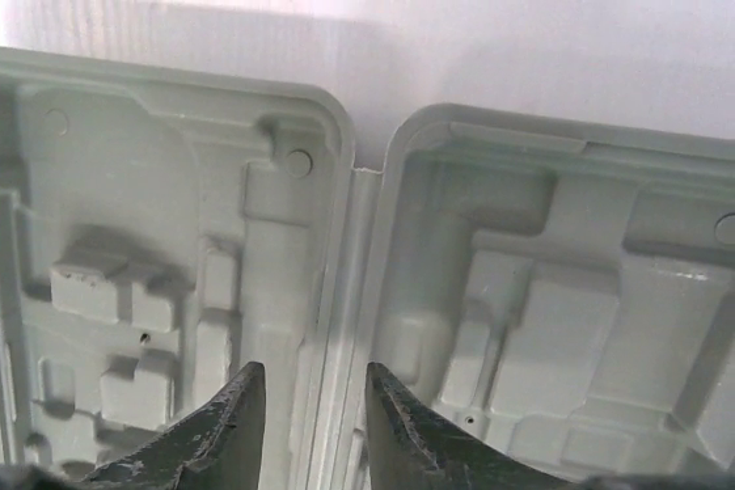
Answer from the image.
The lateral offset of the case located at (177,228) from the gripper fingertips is two inches left.
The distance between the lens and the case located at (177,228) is seven inches.
